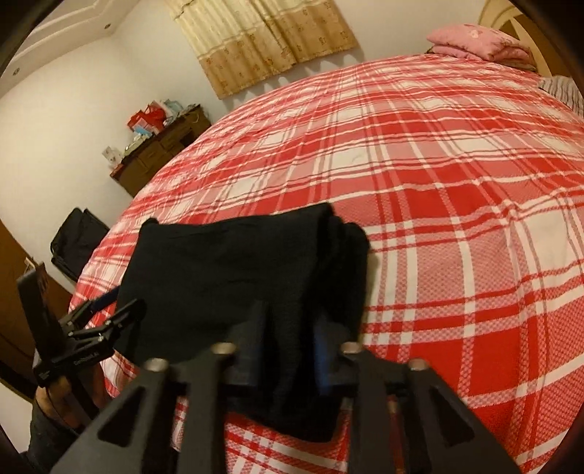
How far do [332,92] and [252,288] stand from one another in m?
0.606

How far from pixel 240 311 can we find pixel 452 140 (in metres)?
0.280

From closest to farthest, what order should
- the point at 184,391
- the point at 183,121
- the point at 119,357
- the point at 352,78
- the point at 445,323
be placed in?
the point at 184,391
the point at 445,323
the point at 119,357
the point at 352,78
the point at 183,121

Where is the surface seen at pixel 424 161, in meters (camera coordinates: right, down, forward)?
(0.137, -0.086, 0.176)

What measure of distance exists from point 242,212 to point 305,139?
0.540ft

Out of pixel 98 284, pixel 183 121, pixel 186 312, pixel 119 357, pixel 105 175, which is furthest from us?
pixel 183 121

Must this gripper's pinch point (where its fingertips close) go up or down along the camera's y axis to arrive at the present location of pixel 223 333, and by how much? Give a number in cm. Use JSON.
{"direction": "down", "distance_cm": 2.5}

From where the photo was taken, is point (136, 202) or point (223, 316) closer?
point (223, 316)

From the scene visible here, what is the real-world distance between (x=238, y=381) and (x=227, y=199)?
274 mm

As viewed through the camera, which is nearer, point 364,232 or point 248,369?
point 248,369

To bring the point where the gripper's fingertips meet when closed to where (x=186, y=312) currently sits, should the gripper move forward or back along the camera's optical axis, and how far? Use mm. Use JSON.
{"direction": "forward", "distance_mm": 42}

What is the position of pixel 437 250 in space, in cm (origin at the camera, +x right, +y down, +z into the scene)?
(9.7, 0.1, 11.9)

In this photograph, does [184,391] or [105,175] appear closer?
[184,391]

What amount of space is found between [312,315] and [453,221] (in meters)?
0.119

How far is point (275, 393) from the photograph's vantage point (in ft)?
0.318

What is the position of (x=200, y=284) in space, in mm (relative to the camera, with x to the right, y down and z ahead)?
(-71, 30, 178)

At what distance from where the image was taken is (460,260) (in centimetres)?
10.6

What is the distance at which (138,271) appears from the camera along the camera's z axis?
0.223 metres

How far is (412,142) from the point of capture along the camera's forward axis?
20.5 centimetres

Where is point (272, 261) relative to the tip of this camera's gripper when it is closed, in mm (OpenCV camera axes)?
(-9, -28, 15)

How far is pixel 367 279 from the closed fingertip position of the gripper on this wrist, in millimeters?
54

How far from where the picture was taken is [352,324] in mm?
118

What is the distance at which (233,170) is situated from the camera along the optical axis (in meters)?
0.371

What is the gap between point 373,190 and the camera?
0.179 metres

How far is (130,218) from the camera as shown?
0.510 meters

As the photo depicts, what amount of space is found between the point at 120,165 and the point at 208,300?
81.62 inches

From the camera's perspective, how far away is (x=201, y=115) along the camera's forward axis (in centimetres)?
203.9
